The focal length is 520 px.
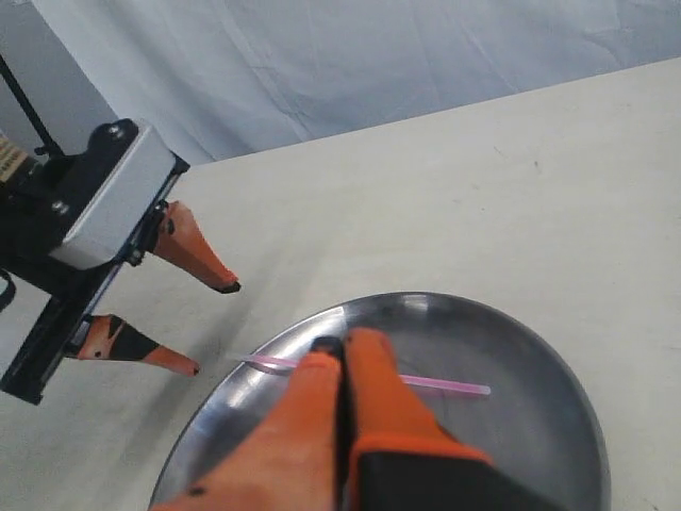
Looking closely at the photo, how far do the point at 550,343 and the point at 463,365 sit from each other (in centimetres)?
5.7

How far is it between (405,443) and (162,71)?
1.068 m

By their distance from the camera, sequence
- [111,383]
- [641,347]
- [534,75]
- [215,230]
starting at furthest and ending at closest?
[534,75] > [215,230] > [111,383] > [641,347]

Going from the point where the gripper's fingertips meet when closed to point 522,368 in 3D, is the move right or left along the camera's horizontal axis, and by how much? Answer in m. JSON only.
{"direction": "right", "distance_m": 0.108}

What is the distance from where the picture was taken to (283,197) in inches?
25.37

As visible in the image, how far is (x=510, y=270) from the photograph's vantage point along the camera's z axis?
1.320 feet

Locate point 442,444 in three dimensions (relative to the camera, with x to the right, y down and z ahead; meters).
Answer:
(0.014, 0.029, 0.072)

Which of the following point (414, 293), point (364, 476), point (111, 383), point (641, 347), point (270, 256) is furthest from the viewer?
point (270, 256)

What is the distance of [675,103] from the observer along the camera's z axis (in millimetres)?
515

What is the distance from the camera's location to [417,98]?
2.690ft

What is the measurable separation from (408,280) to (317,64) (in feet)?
1.742

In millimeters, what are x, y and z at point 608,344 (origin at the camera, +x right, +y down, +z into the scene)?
(164, 69, 322)

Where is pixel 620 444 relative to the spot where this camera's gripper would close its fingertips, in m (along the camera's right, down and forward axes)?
(0.143, 0.076, 0.152)

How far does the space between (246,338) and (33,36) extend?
0.978 meters

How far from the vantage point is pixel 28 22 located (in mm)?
1070

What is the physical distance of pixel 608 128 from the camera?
521mm

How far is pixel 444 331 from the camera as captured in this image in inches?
14.44

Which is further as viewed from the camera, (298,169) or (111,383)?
(298,169)

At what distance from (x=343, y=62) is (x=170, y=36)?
35.3 centimetres

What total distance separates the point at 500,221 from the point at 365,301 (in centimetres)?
14.3

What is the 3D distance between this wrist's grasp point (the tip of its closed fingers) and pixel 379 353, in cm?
2.2

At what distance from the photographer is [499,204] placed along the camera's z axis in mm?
478

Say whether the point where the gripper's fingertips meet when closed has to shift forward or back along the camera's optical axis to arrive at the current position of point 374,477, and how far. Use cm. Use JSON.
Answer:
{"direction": "back", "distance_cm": 5.6}

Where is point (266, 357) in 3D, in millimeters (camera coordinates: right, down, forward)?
(-55, 97, 403)

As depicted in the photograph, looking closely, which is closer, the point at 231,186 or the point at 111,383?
the point at 111,383

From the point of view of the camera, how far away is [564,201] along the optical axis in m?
0.450

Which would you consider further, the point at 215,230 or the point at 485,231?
the point at 215,230
